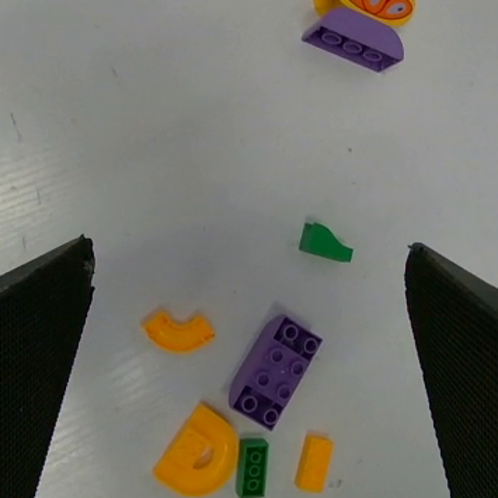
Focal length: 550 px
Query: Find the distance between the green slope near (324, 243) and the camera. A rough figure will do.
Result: 36 centimetres.
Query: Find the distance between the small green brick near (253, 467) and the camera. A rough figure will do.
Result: 34 centimetres.
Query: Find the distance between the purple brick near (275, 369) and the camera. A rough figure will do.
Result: 33 centimetres.
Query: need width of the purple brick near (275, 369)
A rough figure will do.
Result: 4 centimetres.
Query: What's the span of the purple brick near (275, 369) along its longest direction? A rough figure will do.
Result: 6 centimetres.
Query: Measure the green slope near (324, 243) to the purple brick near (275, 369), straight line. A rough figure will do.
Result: 8 centimetres.
